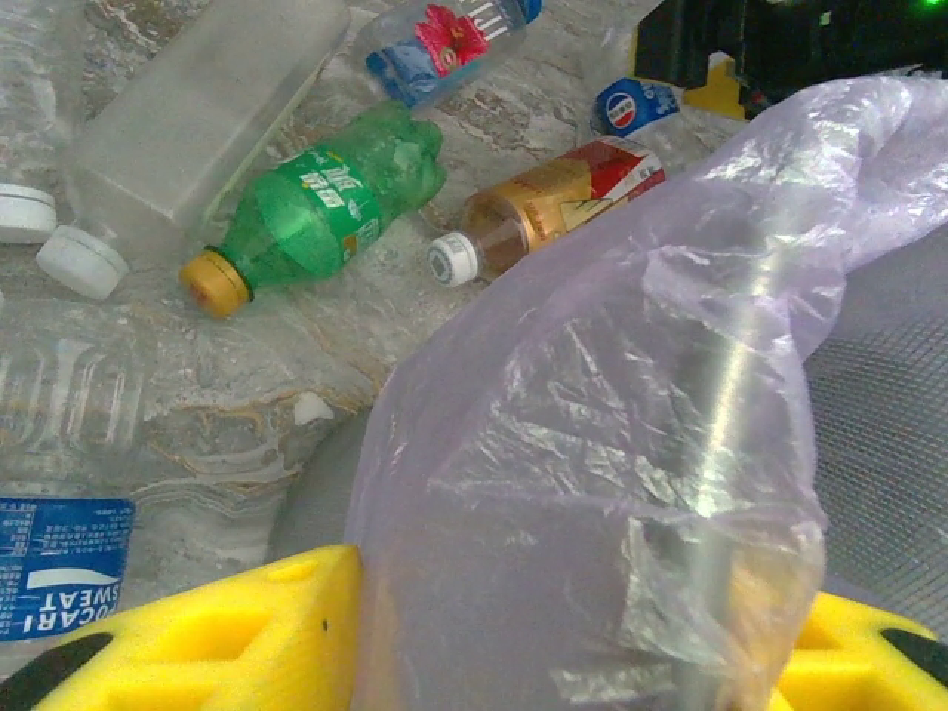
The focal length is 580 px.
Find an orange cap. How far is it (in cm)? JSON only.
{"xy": [212, 280], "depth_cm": 26.4}
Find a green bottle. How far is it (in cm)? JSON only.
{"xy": [314, 211], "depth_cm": 27.9}
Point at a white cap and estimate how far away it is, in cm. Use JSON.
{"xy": [74, 258], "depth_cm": 23.9}
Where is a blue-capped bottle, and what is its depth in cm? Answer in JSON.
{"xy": [422, 51], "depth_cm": 34.3}
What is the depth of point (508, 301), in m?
0.08
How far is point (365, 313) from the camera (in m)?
0.35
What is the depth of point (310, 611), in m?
0.07
